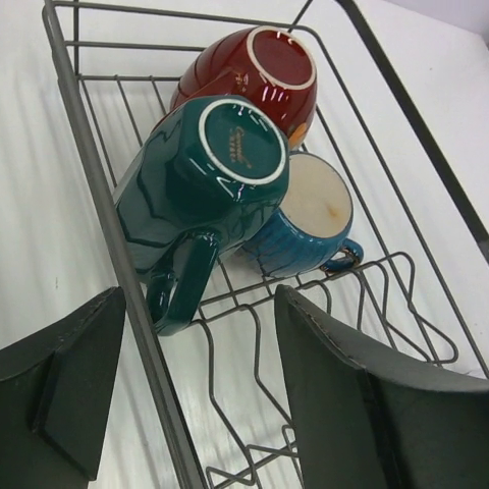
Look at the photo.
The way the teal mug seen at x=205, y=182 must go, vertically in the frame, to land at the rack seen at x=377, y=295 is down.
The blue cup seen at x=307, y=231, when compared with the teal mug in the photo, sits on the right.
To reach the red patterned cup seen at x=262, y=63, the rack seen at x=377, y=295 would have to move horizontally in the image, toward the left.
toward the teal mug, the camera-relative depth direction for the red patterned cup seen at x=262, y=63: closer
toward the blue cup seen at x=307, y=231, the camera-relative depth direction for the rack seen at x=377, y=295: closer
